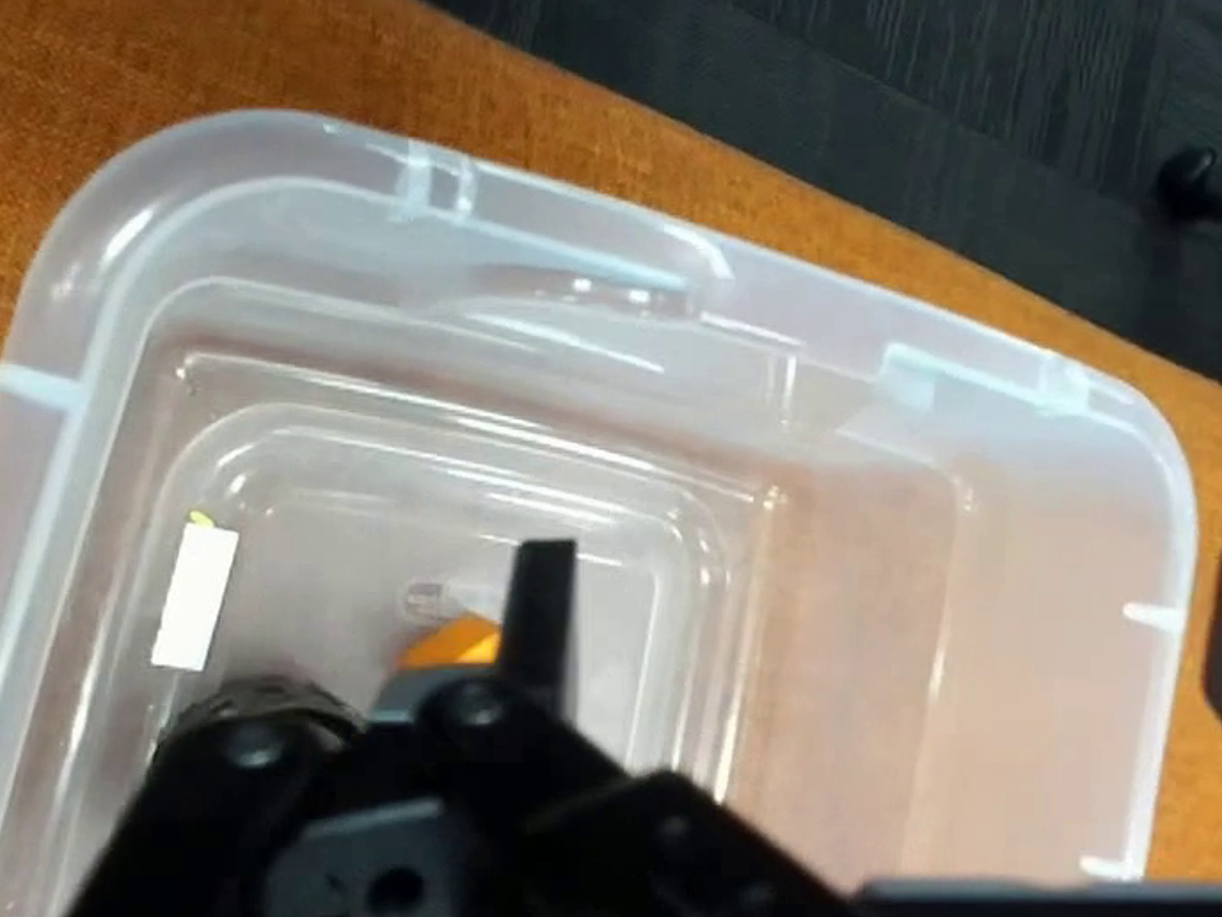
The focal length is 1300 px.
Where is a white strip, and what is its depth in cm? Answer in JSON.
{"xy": [198, 601], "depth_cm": 34.3}
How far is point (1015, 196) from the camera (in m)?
1.23
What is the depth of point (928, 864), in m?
0.36
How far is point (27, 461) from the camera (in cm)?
20.8
